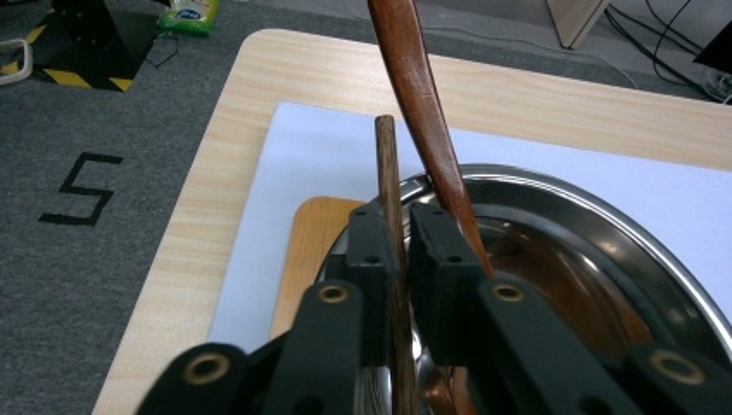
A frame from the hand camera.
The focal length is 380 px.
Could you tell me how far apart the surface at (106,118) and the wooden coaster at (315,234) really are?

1091 mm.

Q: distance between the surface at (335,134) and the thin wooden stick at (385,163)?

99 mm.

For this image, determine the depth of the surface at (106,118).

992 mm.

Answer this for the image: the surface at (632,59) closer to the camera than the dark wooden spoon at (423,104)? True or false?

False.

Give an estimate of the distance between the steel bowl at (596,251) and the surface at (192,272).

168 mm.

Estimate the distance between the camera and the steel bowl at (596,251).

127 mm.

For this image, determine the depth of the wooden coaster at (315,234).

167 mm.

